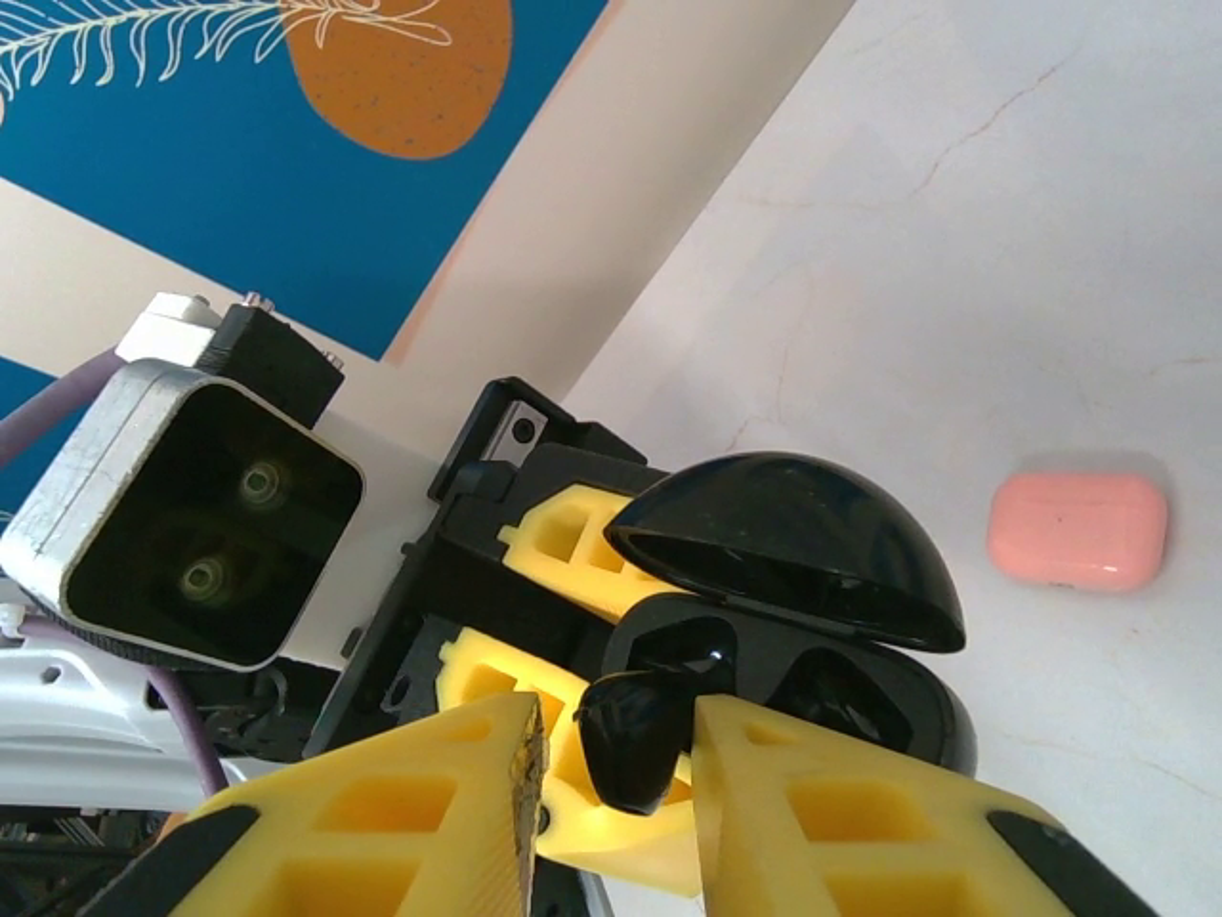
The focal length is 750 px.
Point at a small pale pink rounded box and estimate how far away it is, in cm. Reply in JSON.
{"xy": [1062, 530], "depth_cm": 28.1}
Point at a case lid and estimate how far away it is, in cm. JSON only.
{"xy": [787, 535], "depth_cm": 9.0}
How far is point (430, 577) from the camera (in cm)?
15.3
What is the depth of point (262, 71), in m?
0.495
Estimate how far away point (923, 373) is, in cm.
37.5
